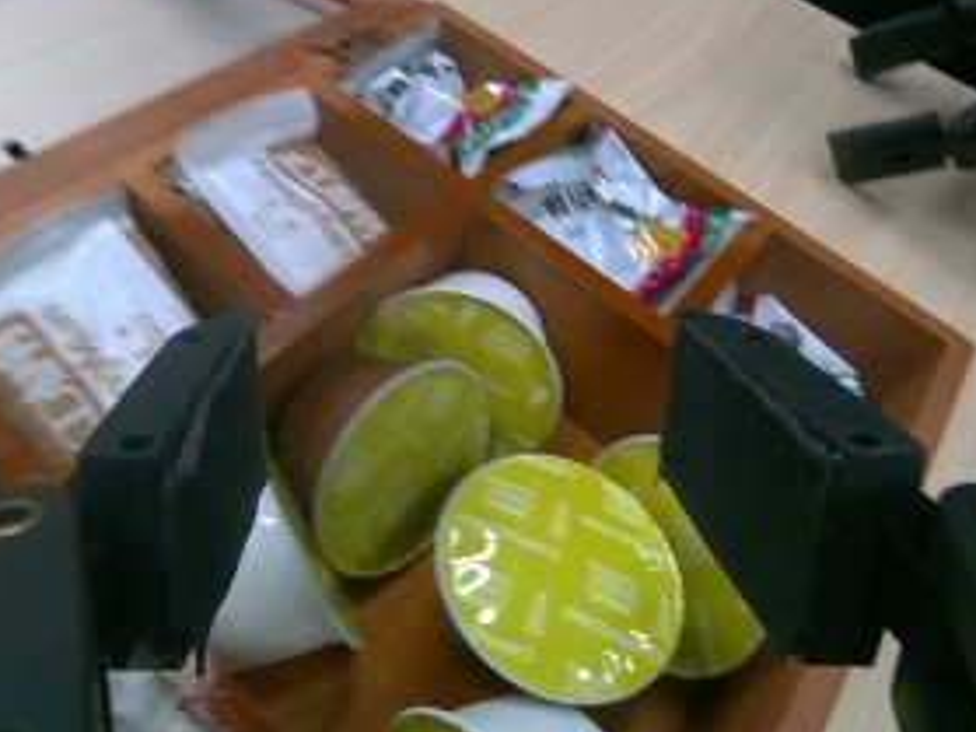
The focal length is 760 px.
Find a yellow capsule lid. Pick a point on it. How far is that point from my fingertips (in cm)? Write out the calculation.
Where the fingertips would meet: pixel (456, 369), depth ≈ 11.4 cm
Yellow capsule lid: pixel (722, 628), depth ≈ 16.6 cm
Forward = object depth − fingertip depth = 16.6 − 11.4 = 5.2 cm
Right of the fingertips ≈ 6.3 cm
Down from the fingertips ≈ 6.1 cm
Straight-line distance = √(forward² + right² + down²) = √(5.2² + 6.3² + 6.1²) = 10.2 cm
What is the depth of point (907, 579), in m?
0.065
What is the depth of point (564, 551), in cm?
16.0
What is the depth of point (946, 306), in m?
0.288
